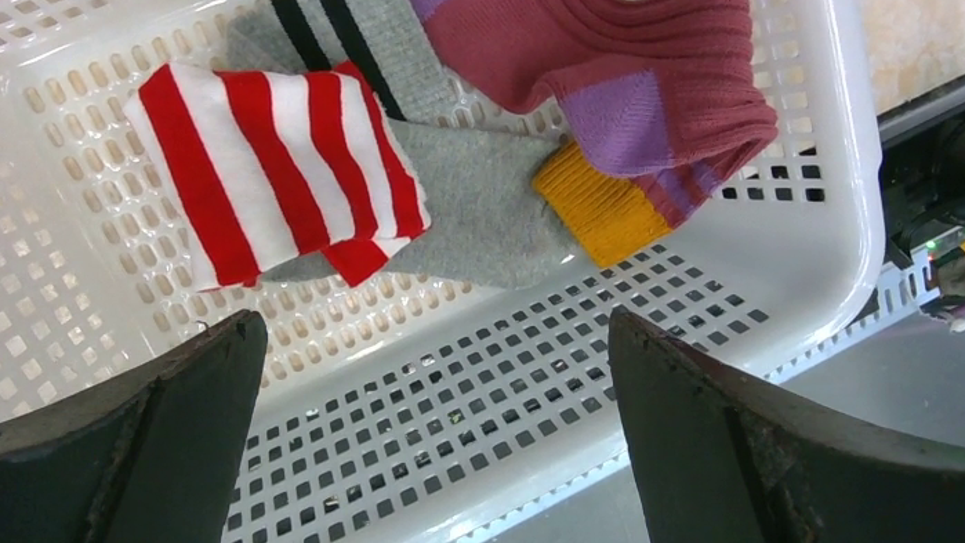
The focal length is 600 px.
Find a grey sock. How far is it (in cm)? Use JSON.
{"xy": [496, 243], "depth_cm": 30.2}
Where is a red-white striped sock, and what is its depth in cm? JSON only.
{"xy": [293, 180], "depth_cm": 21.3}
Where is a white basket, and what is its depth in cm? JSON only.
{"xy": [17, 278], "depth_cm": 22.8}
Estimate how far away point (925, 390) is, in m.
0.41
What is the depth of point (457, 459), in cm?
24.4
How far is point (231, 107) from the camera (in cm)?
20.4
